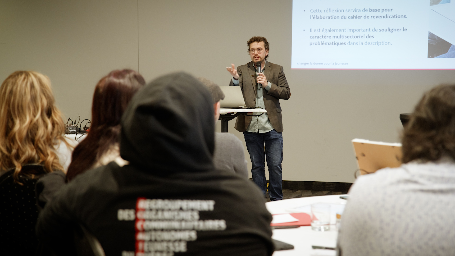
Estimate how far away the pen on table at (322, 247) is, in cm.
495.8
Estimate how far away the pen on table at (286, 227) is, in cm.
581.5
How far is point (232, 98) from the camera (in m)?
9.364
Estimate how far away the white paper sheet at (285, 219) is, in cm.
623.9
